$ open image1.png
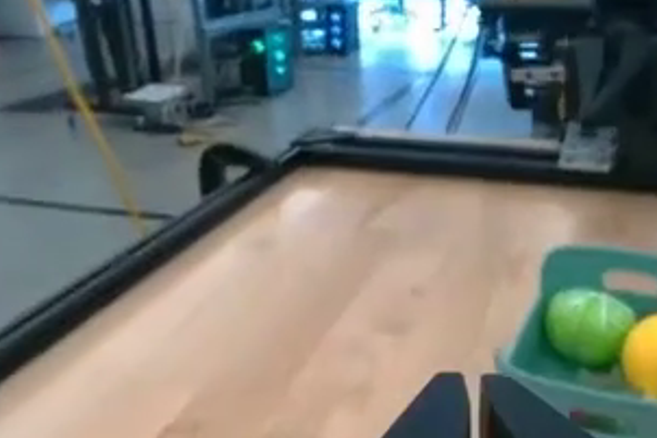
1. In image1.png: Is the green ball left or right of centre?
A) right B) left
A
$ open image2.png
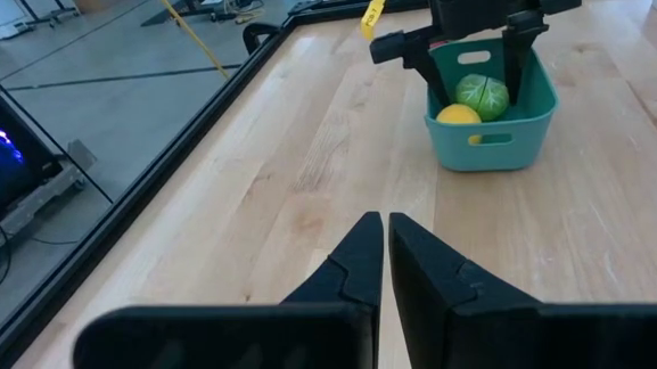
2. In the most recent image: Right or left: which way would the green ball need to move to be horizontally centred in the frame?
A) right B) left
B
